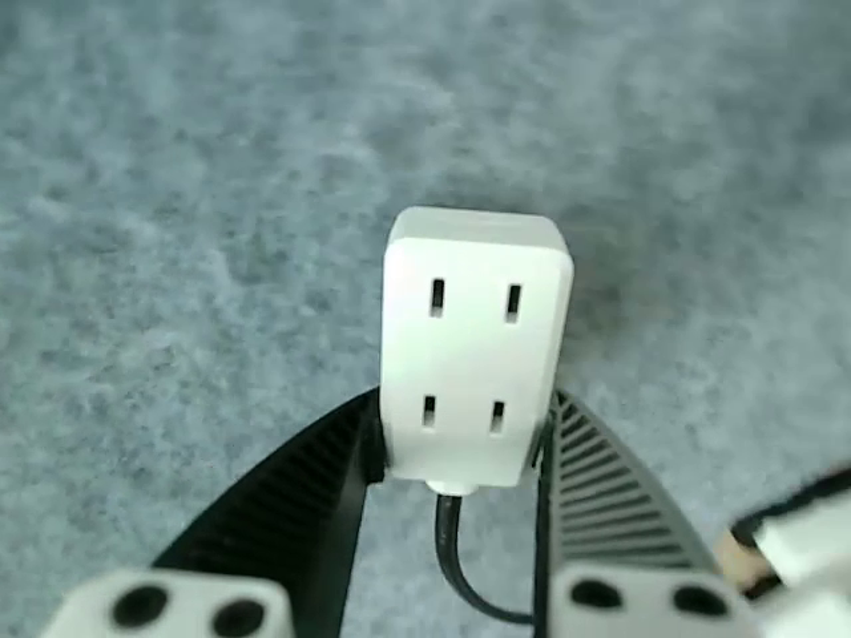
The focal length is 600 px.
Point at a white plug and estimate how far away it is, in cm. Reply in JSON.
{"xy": [476, 282], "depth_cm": 10.2}
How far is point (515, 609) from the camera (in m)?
0.196
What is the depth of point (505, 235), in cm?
10.2
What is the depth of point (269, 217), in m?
0.110
